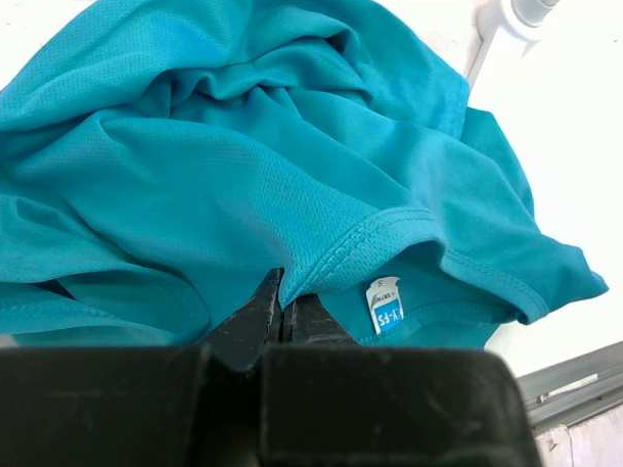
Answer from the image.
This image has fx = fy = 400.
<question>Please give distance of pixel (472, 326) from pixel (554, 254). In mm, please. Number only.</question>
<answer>67</answer>
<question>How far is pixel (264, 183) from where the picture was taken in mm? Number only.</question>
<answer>157</answer>
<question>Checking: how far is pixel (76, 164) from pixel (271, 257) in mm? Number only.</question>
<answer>102</answer>
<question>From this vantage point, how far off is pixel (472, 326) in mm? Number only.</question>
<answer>257</answer>
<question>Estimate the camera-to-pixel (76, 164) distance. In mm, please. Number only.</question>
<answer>177</answer>
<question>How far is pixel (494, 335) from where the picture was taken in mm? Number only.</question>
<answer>304</answer>
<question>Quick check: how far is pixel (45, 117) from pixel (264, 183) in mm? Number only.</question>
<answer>103</answer>
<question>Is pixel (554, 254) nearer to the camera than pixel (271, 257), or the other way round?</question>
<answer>pixel (271, 257)</answer>
